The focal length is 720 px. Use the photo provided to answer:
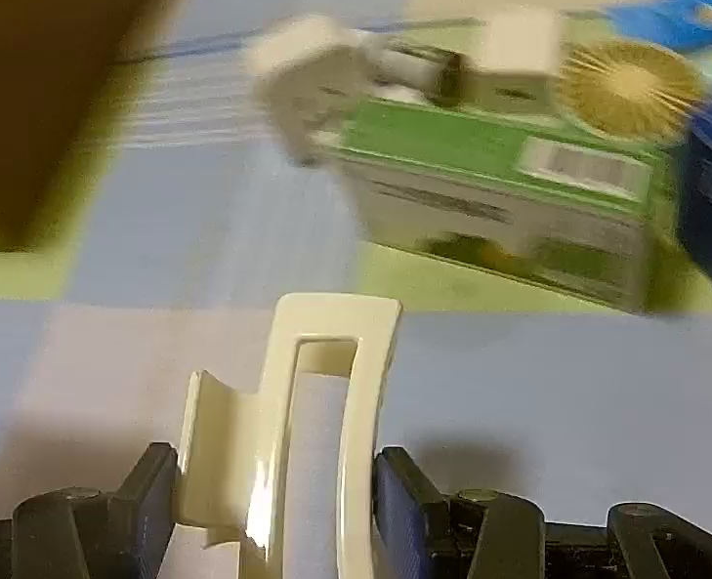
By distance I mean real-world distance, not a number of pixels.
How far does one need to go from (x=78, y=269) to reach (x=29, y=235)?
4.8cm

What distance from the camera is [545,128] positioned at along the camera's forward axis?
239 mm

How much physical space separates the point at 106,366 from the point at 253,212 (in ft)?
0.313

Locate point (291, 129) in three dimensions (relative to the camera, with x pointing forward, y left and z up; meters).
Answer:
(0.318, 0.028, 0.071)

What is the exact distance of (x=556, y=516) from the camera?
0.732 ft

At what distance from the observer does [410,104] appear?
260 millimetres

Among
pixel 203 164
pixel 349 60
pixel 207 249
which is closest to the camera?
pixel 349 60

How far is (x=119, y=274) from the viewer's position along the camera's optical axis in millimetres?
328

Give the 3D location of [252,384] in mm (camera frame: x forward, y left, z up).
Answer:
(280, 40, -37)

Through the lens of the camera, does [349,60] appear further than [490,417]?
Yes

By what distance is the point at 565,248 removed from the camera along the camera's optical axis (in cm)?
24.3

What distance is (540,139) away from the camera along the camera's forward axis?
0.237m

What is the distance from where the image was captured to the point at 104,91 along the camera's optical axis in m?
0.414

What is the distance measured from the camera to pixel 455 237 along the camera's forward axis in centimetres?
27.0

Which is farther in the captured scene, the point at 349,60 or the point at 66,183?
the point at 66,183

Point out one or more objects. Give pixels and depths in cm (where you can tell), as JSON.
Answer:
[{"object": "bench", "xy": [670, 394], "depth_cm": 23.4}, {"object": "green carton", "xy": [504, 209], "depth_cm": 24.0}, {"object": "cream hair clip", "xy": [299, 473]}]

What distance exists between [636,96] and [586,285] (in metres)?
0.079

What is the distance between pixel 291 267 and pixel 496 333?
0.092 m
